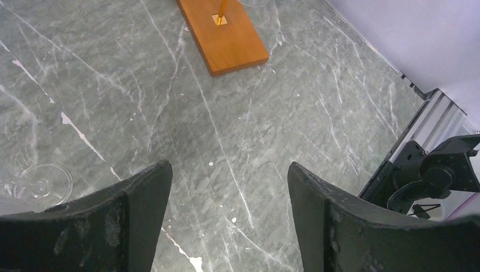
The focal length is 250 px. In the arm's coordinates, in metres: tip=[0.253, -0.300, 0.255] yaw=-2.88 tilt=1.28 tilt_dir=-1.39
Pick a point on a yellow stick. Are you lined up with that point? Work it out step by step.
Yellow stick: pixel (219, 20)
Where the gripper would land if lowered vertically: (195, 206)
Gap right in the image ≈ 0.017 m
Gap up in the image ≈ 0.342 m
Image right, in the arm's axes = (cos(yaw), sin(yaw)) = (cos(-2.88), sin(-2.88)) = (-0.966, -0.259)
Image up, in the arm's axes = (-sin(yaw), cos(yaw)) = (0.259, -0.966)
Move = gap right × image right + gap up × image up = 0.017 × (-0.966, -0.259) + 0.342 × (0.259, -0.966) = (0.072, -0.335) m
Target = tip + move = (0.253, -0.300) + (0.072, -0.335) = (0.325, -0.635) m
Length of the move = √(0.072² + (-0.335)²) = 0.343 m
Lined up (within 0.02 m)? 0.343 ≥ 0.02, so no
